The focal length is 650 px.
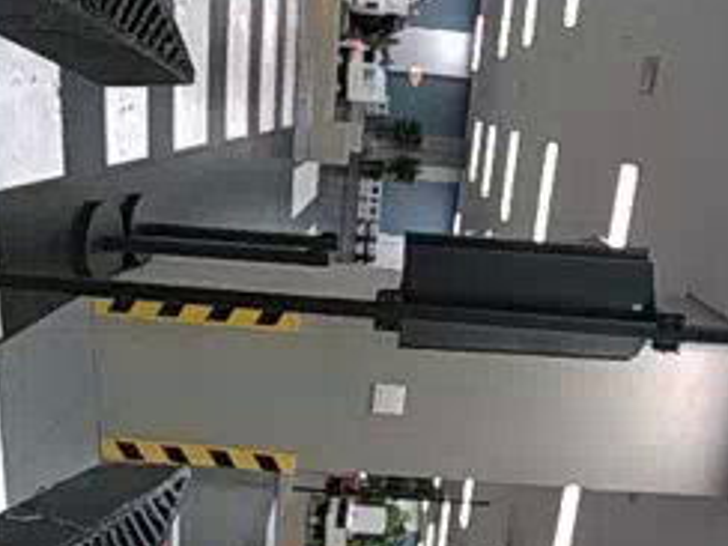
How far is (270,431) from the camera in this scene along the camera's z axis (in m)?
2.63

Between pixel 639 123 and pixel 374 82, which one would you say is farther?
pixel 374 82

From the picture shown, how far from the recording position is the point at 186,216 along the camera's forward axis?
354.8 centimetres

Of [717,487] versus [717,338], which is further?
[717,487]

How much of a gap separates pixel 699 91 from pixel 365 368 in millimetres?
2401

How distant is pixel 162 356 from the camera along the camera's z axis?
2581mm

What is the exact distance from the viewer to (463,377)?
2.54m

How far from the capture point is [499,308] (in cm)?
173.6

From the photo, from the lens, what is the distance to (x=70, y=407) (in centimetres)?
242.8

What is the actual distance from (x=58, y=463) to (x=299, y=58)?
492.5 cm

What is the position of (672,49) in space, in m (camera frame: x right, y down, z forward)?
(1.878, -1.367, 3.747)

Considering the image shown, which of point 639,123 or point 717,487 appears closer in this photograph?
point 717,487

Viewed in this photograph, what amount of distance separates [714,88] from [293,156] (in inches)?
163.66

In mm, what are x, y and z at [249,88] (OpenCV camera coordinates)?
(-786, -1290, 4597)

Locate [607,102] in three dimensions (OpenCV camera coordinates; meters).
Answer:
(1.909, -1.338, 4.895)

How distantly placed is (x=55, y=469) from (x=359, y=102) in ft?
25.57

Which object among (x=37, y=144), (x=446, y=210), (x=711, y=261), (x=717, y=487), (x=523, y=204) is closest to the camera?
(x=37, y=144)

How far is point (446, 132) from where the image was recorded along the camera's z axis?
37.218 ft

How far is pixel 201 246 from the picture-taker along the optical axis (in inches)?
99.08

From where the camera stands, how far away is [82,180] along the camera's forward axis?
2.41 metres

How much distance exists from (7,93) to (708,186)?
3012 mm

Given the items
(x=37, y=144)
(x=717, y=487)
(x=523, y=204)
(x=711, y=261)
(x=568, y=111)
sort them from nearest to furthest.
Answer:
(x=37, y=144), (x=717, y=487), (x=711, y=261), (x=568, y=111), (x=523, y=204)

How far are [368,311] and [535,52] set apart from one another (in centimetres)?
685.1
